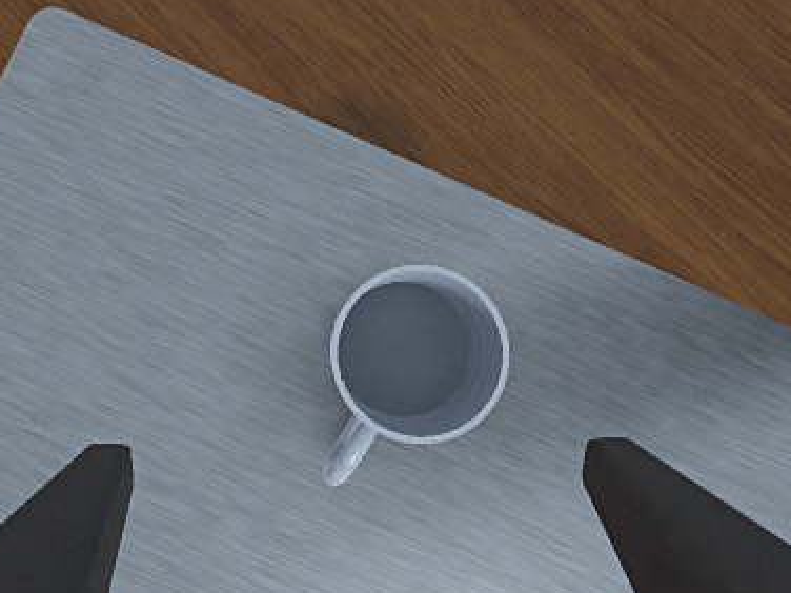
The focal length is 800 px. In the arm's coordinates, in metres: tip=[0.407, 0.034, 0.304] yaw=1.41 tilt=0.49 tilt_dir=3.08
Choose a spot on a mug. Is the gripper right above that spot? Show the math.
Mug: pixel (415, 360)
Going straight down, the gripper lands at: (334, 368)
Error right in the picture ≈ 0.047 m
Error up in the picture ≈ -0.001 m
Picture right, in the arm's axes = (cos(yaw), sin(yaw)) = (cos(1.41), sin(1.41)) = (0.160, 0.987)
Picture up, in the arm's axes = (-sin(yaw), cos(yaw)) = (-0.987, 0.160)
Move = error right × picture right + error up × picture up = 0.047 × (0.160, 0.987) + (-0.001) × (-0.987, 0.160) = (0.009, 0.046) m
New position = tip + move = (0.407, 0.034) + (0.009, 0.046) = (0.416, 0.080) m
Length of the move = √(0.009² + 0.046²) = 0.047 m
Lined up (within 0.02 m)? 0.047 ≥ 0.02, so no
